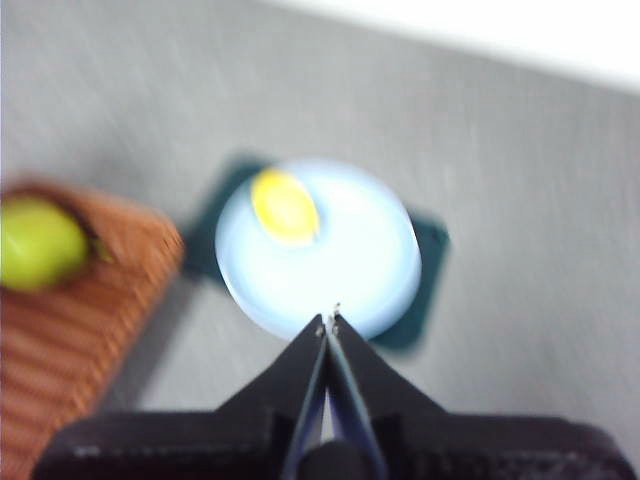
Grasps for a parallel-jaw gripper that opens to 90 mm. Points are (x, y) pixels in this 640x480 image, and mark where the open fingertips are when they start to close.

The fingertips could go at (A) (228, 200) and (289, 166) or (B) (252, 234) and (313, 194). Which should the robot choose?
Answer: B

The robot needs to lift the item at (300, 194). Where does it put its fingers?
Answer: [[245, 198], [327, 224]]

